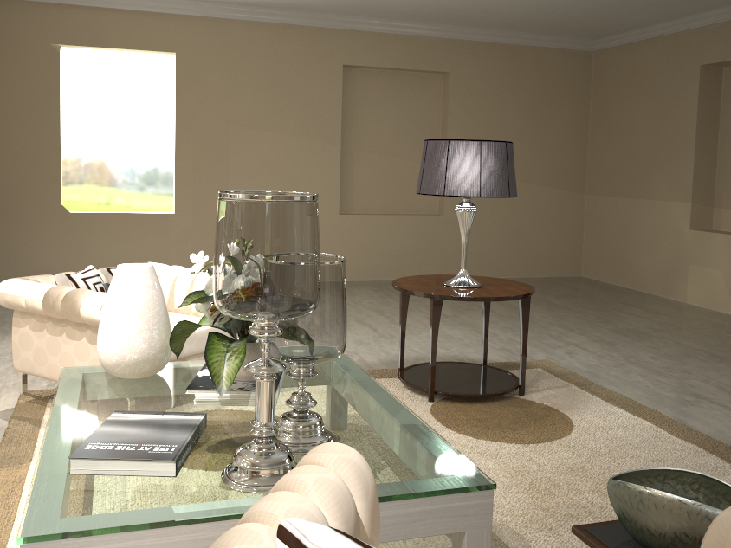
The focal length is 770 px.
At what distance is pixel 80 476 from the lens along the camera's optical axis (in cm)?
701

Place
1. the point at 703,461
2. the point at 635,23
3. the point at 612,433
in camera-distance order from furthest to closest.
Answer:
the point at 635,23, the point at 612,433, the point at 703,461

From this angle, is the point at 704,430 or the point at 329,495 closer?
the point at 329,495

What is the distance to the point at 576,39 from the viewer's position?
7.34 metres

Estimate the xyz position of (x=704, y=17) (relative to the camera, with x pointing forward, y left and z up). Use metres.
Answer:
(5.98, -2.70, 2.04)

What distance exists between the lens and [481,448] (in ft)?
9.61

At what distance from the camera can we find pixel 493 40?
7.08 metres

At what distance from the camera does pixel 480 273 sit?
7.42m

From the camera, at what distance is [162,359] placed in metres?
2.64

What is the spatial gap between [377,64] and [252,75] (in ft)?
3.72

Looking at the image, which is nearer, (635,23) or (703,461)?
(703,461)

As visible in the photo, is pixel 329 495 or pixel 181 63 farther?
pixel 181 63

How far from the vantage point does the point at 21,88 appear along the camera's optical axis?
19.5ft

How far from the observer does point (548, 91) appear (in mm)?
7367

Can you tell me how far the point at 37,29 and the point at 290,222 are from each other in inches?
204

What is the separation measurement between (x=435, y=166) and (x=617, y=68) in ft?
14.6

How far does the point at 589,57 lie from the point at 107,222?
15.7ft

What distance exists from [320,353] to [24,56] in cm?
507

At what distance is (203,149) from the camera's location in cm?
645

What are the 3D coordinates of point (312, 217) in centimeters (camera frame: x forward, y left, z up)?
(174, 12, 13)

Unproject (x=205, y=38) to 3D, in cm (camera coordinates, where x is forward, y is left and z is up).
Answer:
(632, 134, 197)

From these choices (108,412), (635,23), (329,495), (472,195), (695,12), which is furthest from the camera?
(108,412)

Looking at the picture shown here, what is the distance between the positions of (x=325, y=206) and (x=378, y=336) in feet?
7.56
